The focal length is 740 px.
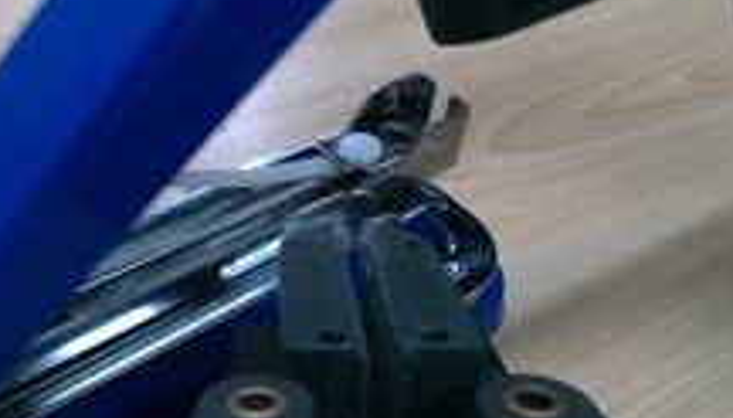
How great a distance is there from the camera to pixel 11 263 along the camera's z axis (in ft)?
0.267

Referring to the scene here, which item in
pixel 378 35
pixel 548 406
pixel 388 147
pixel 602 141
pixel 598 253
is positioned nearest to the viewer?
pixel 548 406

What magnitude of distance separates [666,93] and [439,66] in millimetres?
70

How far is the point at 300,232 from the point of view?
0.329ft

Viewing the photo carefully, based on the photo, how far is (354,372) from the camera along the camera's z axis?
0.242 feet

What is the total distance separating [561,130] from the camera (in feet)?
0.715

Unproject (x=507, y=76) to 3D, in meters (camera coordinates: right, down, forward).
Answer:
(0.043, -0.041, 0.239)

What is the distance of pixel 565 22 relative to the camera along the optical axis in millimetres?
275

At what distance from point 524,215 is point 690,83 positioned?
10.0 centimetres

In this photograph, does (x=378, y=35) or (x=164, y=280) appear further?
(x=378, y=35)

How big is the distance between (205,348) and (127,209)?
2.4 centimetres

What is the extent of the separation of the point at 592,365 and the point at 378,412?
0.082m

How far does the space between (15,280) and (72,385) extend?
2.6cm

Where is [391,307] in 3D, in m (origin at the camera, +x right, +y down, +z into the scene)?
(0.003, 0.011, 0.082)

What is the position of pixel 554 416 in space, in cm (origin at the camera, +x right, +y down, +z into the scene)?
(1.7, 1.9, 6.8)

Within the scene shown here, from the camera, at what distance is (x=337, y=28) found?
25.0 centimetres

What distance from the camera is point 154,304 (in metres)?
0.104

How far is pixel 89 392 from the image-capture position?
0.102m

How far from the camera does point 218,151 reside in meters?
0.189

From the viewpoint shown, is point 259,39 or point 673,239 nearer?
point 259,39

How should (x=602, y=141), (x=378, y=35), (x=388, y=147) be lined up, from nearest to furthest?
1. (x=388, y=147)
2. (x=602, y=141)
3. (x=378, y=35)

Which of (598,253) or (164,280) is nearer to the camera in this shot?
(164,280)
